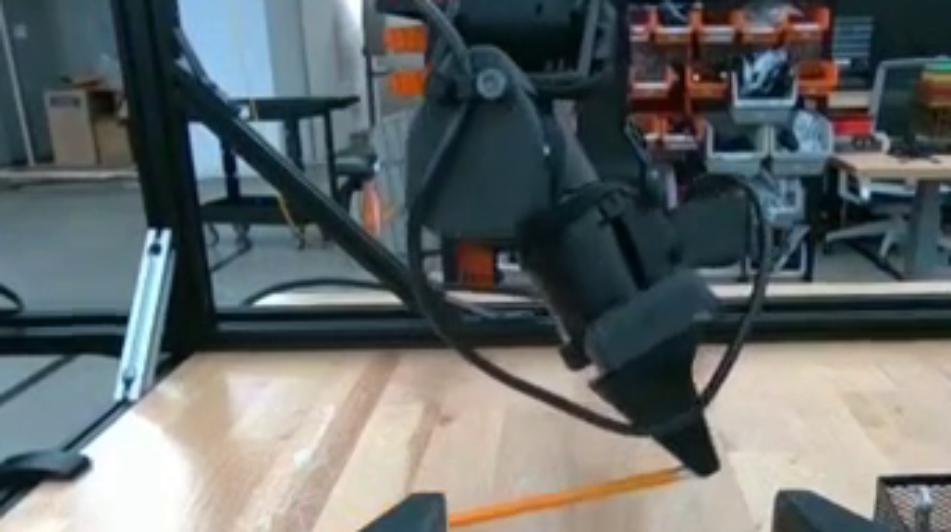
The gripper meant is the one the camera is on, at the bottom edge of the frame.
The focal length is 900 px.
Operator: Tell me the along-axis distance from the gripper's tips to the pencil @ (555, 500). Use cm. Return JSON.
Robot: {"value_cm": 34.4}
